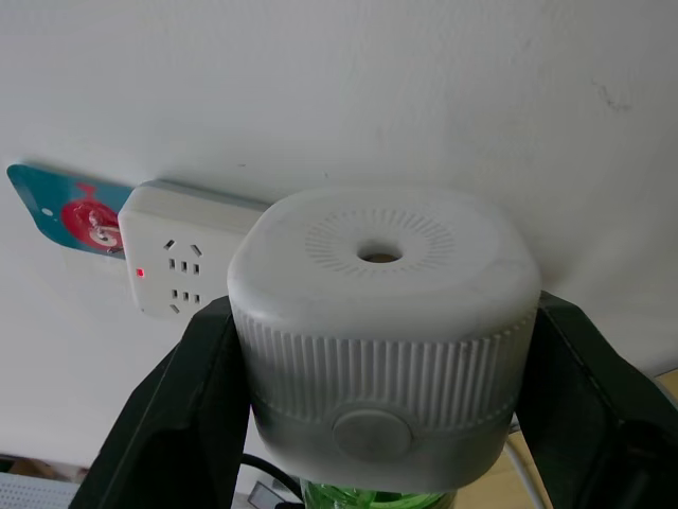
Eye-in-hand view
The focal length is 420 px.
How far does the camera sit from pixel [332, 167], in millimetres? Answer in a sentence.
Pixel [332, 167] has a depth from the camera of 197 mm.
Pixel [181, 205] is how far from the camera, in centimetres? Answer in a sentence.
Seen from the camera, pixel [181, 205] lies at a depth of 20.0 cm.
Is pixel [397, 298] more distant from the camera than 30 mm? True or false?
True
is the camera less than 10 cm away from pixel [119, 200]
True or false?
False
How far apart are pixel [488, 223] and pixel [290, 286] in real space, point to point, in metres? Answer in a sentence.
The distance from pixel [488, 223] to pixel [290, 286] is 0.045 m.
